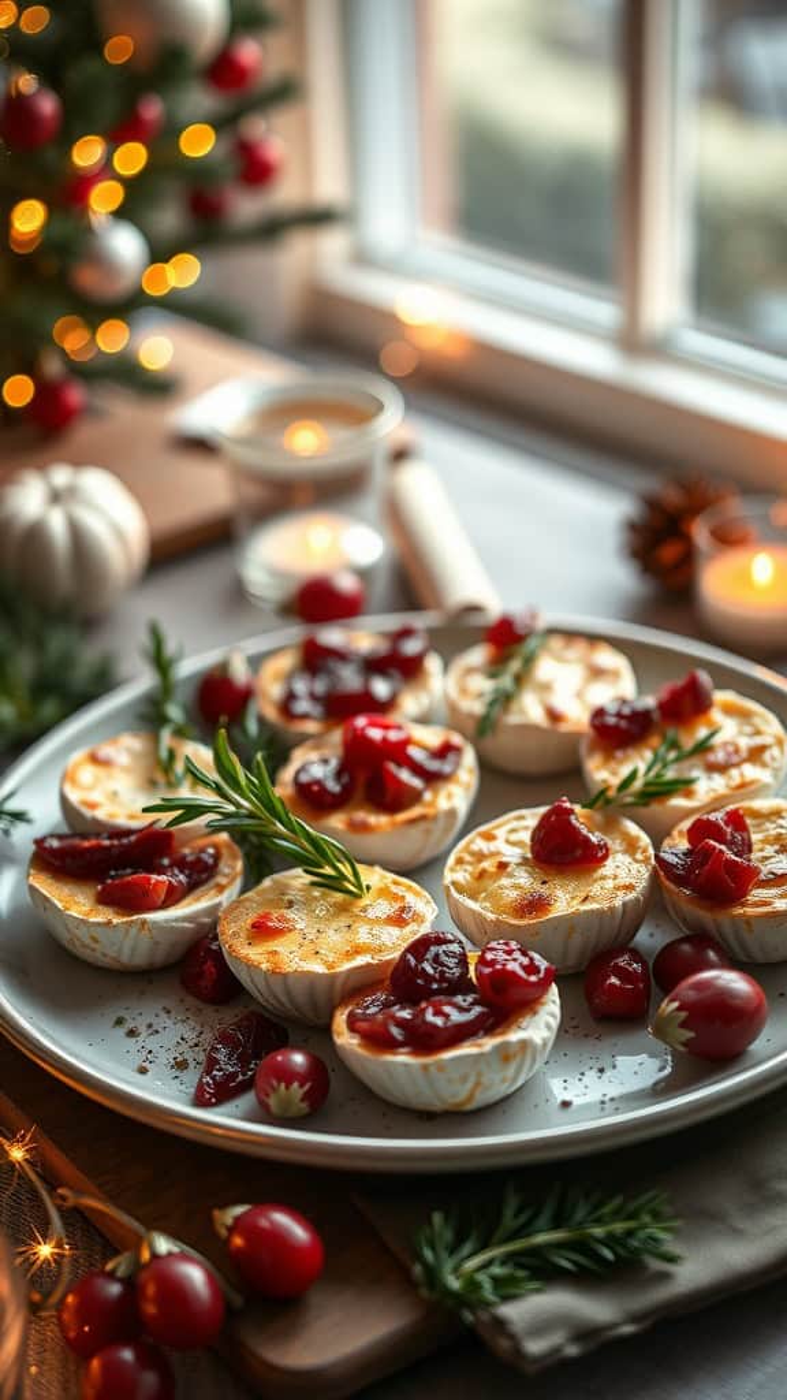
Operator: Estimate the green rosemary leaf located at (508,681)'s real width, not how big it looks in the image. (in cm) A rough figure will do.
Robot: Around 1 cm.
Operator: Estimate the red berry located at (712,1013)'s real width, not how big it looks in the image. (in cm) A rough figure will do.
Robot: Around 2 cm.
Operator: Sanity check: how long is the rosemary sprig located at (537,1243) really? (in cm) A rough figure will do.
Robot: Around 7 cm.
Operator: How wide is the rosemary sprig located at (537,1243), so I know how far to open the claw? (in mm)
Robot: Around 25 mm.
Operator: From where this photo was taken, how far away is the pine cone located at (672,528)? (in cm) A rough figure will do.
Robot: Around 94 cm.
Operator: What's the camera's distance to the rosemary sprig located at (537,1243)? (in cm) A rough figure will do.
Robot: Around 63 cm.
